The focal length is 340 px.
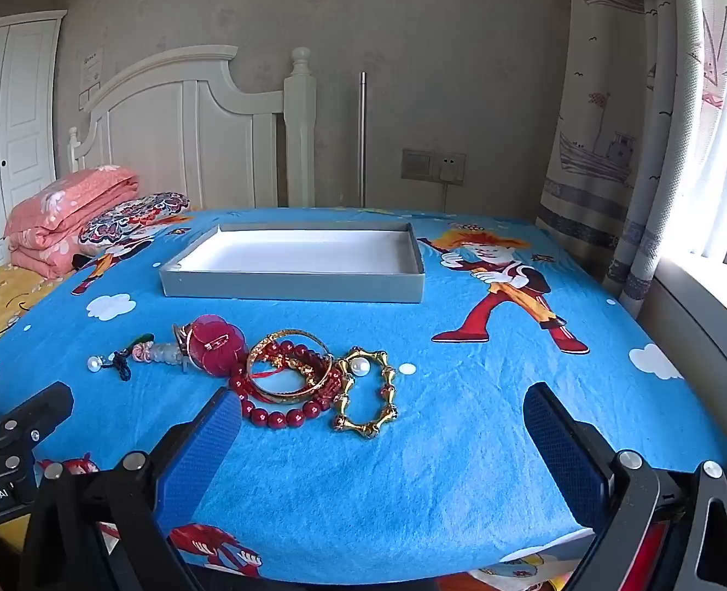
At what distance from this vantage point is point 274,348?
25.6 cm

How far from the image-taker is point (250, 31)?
820 mm

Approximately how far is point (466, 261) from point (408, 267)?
9.3cm

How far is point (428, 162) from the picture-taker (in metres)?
0.886

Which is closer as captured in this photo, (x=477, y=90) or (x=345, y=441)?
(x=345, y=441)

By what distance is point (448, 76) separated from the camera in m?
0.757

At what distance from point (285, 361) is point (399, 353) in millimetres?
91

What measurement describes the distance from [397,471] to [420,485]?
0.053 ft

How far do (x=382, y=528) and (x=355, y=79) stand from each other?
1.011 metres

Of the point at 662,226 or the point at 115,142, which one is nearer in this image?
the point at 662,226

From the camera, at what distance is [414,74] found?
78.1 centimetres

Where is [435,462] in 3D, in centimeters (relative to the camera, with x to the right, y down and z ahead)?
(4.2, 9.9, 17.9)

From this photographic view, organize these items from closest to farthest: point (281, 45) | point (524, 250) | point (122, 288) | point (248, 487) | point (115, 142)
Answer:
point (248, 487)
point (122, 288)
point (524, 250)
point (281, 45)
point (115, 142)

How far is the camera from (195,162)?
104.2 cm

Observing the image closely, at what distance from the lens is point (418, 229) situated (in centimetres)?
55.7

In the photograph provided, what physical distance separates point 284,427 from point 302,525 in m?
0.069

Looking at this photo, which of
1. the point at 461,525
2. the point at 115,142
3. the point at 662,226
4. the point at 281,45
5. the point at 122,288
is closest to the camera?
the point at 461,525

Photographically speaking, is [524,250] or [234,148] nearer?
[524,250]

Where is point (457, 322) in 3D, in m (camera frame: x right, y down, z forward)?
(0.089, 0.025, 0.312)

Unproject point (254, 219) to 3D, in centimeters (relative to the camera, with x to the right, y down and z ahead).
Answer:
(-20.3, -13.9, 58.9)

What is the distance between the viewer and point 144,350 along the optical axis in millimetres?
248

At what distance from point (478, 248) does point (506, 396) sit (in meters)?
0.298

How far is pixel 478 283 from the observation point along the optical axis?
0.381 m
